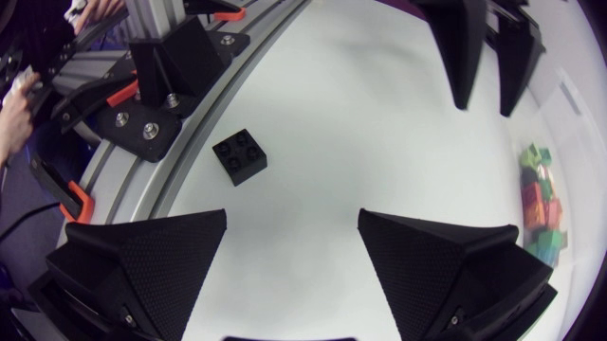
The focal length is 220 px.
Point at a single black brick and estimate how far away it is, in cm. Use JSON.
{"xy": [240, 154], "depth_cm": 16.1}
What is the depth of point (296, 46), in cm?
26.5
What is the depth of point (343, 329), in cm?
11.9
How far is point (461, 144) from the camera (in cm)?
21.3
